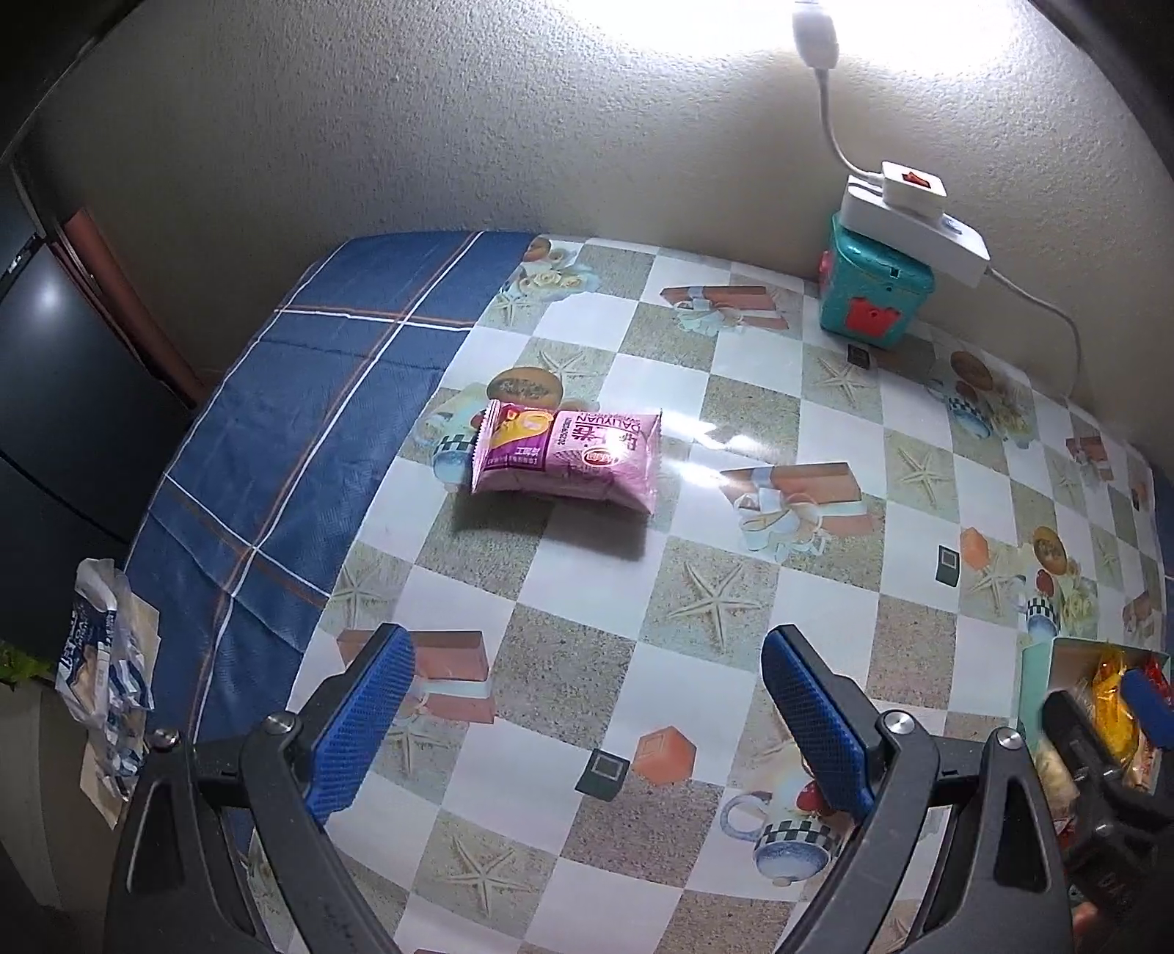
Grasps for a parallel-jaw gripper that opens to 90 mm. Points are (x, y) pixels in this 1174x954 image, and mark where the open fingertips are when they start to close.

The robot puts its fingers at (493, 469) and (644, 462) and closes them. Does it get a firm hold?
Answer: No

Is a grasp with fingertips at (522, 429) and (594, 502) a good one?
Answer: No

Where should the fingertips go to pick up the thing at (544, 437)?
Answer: [[565, 537], [570, 404]]

